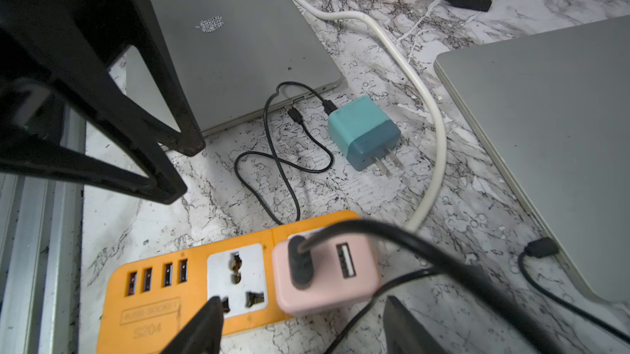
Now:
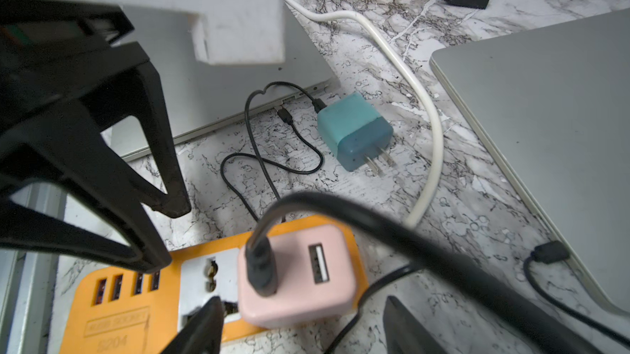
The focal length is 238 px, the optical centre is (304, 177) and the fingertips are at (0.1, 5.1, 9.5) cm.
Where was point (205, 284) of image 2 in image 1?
[231, 277]
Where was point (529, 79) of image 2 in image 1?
[528, 85]
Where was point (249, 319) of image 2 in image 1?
[284, 308]
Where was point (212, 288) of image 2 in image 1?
[237, 280]
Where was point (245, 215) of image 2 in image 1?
[260, 212]
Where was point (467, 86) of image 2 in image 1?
[470, 91]
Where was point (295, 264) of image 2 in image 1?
[326, 261]
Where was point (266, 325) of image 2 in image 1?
[296, 313]
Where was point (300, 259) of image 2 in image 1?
[330, 257]
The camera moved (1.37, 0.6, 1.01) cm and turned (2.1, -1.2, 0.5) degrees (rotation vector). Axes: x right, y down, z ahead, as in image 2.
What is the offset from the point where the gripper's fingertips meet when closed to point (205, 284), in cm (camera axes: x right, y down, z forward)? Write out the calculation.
Match in image 1: (231, 277)
Lens distortion: small
Corrected for the turn = (231, 277) rotated by (-2.1, 1.2, -0.5) degrees = (236, 287)
Parallax in x = 236 - 205 = 31 px
Pixels from centre = 236 - 304 = -68 px
Depth = (focal length × move right - pixels from centre × move ahead) / parallax = (238 × 1.37 - (-68) × 1.01) / 31 = (326.06 - (-68.68)) / 31 = 394.74 / 31 = 12.7 cm
Right of the camera ≈ -5.3 cm
Down from the camera ≈ 5.3 cm
From the fingertips = (right, down, depth) - fingertips = (-5.3, 5.3, 12.7) - (0.1, 5.1, 9.5) = (-5.4, 0.2, 3.2) cm
Is that point where the fingertips would close? no
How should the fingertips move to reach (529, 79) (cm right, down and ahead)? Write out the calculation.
Match in image 1: (528, 85)
Lens distortion: small
Corrected for the turn = (528, 85) rotated by (-2.1, 1.2, -0.5) degrees = (534, 91)
Parallax in y = 91 - 79 = 12 px
Pixels from centre = 91 - 177 = -86 px
Depth = (focal length × move down - pixels from centre × move ahead) / parallax = (238 × 0.6 - (-86) × 1.01) / 12 = (142.8 - (-86.86)) / 12 = 229.66 / 12 = 19.1 cm
Right of the camera ≈ 18.2 cm
Down from the camera ≈ -7.4 cm
From the fingertips = (right, down, depth) - fingertips = (18.2, -7.4, 19.1) - (0.1, 5.1, 9.5) = (18.1, -12.5, 9.6) cm
Is that point where the fingertips would close? no
